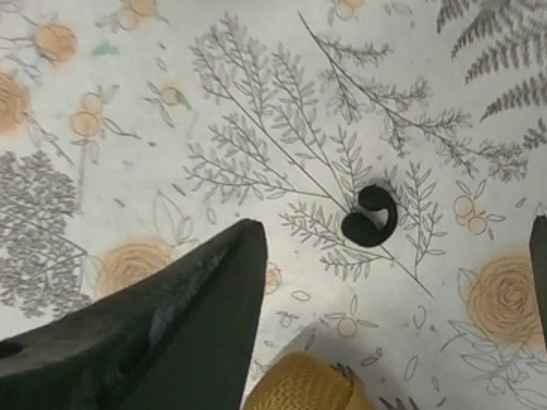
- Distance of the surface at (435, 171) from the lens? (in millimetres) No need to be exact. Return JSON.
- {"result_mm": 281}
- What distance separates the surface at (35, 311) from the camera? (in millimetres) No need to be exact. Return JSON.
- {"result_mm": 334}
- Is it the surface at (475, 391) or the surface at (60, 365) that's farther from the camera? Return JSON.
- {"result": "surface at (475, 391)"}
